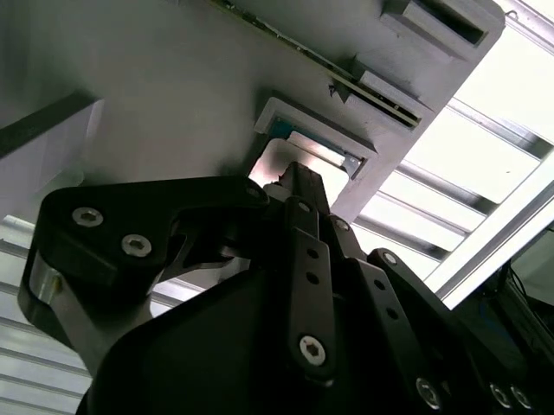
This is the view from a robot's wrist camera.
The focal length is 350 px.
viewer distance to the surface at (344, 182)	0.164 m
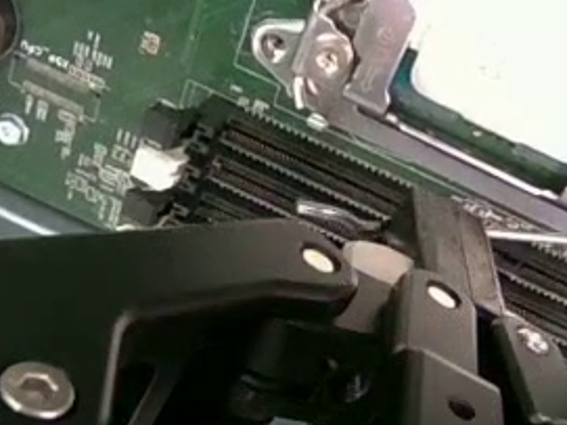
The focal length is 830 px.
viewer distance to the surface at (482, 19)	0.155 m
